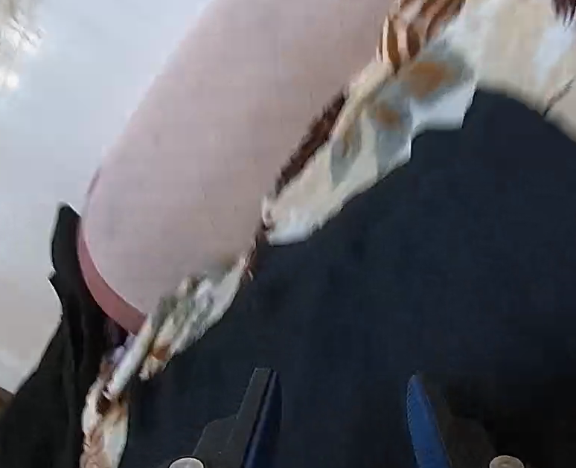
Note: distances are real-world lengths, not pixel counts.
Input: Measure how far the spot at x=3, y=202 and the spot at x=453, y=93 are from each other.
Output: 864 millimetres
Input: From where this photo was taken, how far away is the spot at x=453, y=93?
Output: 296 millimetres
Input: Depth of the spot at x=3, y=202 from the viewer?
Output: 803 millimetres
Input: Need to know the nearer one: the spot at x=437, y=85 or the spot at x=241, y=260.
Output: the spot at x=437, y=85
